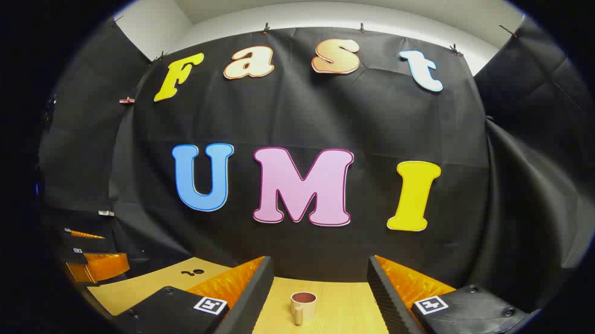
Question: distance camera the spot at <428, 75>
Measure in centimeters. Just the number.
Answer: 66.2

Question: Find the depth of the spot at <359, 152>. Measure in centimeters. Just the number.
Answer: 67.0

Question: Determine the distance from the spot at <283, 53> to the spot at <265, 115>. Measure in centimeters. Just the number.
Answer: 38.1

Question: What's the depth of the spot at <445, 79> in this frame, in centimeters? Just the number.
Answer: 63.5

